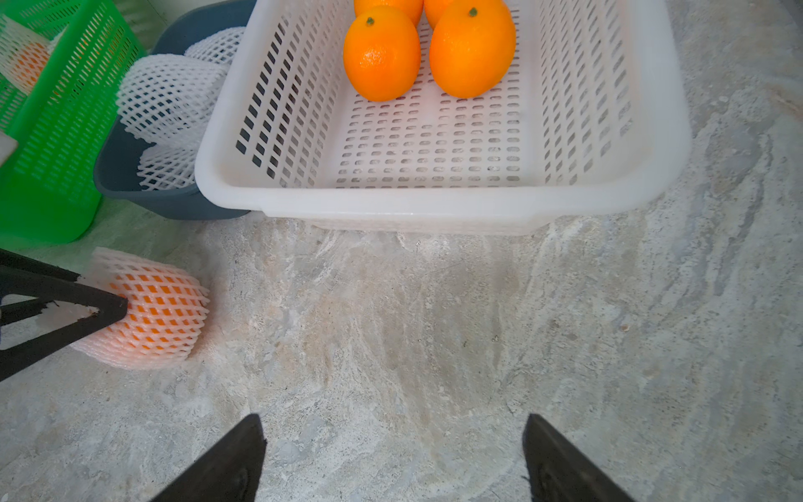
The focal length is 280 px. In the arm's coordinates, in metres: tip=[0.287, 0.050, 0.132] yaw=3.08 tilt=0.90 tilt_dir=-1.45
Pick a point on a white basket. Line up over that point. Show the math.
White basket: at (575, 138)
Spot straight below the gripper: (426, 412)
Gap right in the image ≈ 0.114 m
Gap up in the image ≈ 0.159 m
Image right, in the arm's axes = (cos(yaw), sin(yaw)) = (cos(3.08), sin(3.08)) = (-0.998, 0.062)
Image up, in the arm's axes = (-sin(yaw), cos(yaw)) = (-0.062, -0.998)
Move = gap right · image right + gap up · image up = 0.114 · (-0.998, 0.062) + 0.159 · (-0.062, -0.998) = (-0.124, -0.152) m
Goal = tip + move = (0.287, 0.050) + (-0.124, -0.152) = (0.163, -0.102) m
Distance to move = √((-0.124)² + (-0.152)²) = 0.196 m
Already lined up (within 0.02 m)? 0.196 ≥ 0.02, so no
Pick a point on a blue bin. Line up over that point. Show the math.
Blue bin: at (182, 203)
Spot straight below the gripper: (426, 412)
Gap right in the image ≈ -0.218 m
Gap up in the image ≈ 0.164 m
Image right, in the arm's axes = (cos(yaw), sin(yaw)) = (cos(3.08), sin(3.08)) = (-0.998, 0.062)
Image up, in the arm's axes = (-sin(yaw), cos(yaw)) = (-0.062, -0.998)
Move = gap right · image right + gap up · image up = -0.218 · (-0.998, 0.062) + 0.164 · (-0.062, -0.998) = (0.207, -0.177) m
Goal = tip + move = (0.287, 0.050) + (0.207, -0.177) = (0.494, -0.127) m
Distance to move = √(0.207² + (-0.177)²) = 0.272 m
Already lined up (within 0.02 m)? 0.272 ≥ 0.02, so no
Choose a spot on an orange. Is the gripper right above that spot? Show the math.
Orange: at (383, 46)
Spot straight below the gripper: (426, 412)
Gap right in the image ≈ -0.019 m
Gap up in the image ≈ 0.278 m
Image right, in the arm's axes = (cos(yaw), sin(yaw)) = (cos(3.08), sin(3.08)) = (-0.998, 0.062)
Image up, in the arm's axes = (-sin(yaw), cos(yaw)) = (-0.062, -0.998)
Move = gap right · image right + gap up · image up = -0.019 · (-0.998, 0.062) + 0.278 · (-0.062, -0.998) = (0.002, -0.279) m
Goal = tip + move = (0.287, 0.050) + (0.002, -0.279) = (0.289, -0.229) m
Distance to move = √(0.002² + (-0.279)²) = 0.279 m
Lined up (within 0.02 m)? 0.279 ≥ 0.02, so no
